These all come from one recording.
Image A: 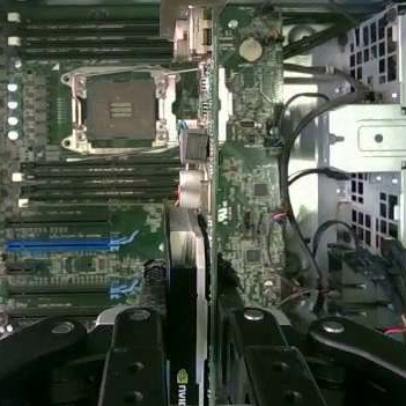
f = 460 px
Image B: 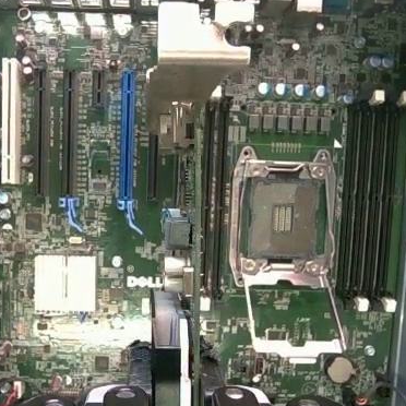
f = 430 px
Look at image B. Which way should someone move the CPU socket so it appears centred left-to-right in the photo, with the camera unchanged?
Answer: left
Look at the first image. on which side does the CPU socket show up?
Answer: left
